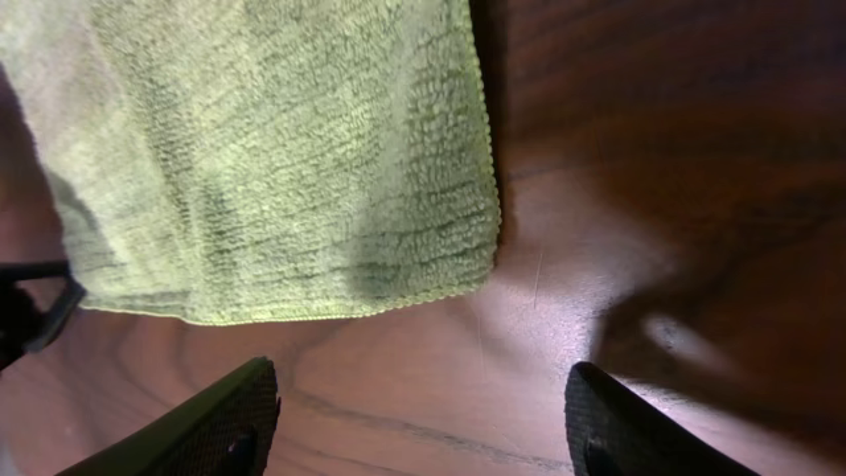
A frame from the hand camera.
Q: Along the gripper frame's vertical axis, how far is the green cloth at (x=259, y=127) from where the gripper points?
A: 1.8 inches up.
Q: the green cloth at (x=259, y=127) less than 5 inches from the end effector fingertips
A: Yes.
